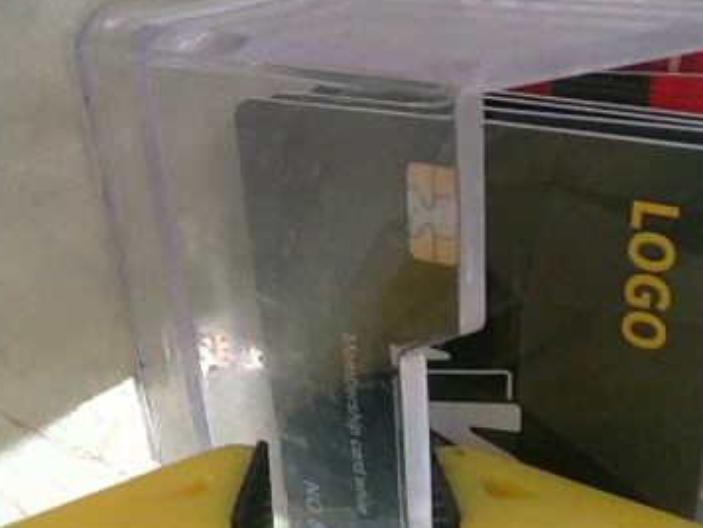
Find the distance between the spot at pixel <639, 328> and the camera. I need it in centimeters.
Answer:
Around 8.6 centimeters
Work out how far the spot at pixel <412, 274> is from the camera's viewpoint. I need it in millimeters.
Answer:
Around 80 millimeters
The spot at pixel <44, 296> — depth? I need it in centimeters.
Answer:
Around 9.3 centimeters
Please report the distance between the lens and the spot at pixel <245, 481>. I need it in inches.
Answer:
Around 3.2 inches
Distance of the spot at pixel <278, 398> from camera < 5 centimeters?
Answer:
No
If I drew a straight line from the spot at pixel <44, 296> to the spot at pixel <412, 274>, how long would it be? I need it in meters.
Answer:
Around 0.046 meters
